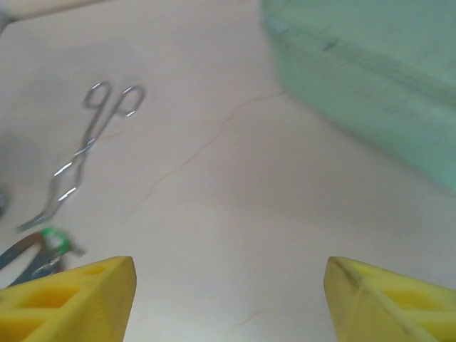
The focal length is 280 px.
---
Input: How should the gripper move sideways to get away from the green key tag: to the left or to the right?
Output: Right
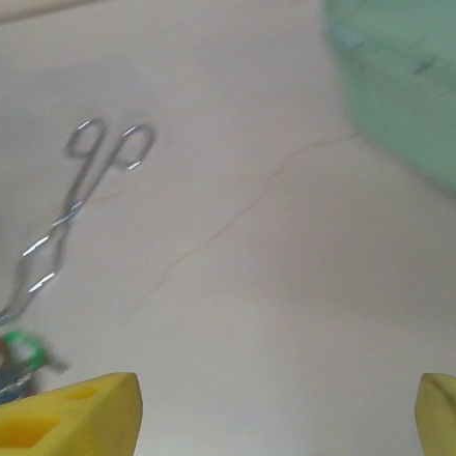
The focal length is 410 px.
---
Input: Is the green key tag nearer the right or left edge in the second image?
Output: Left
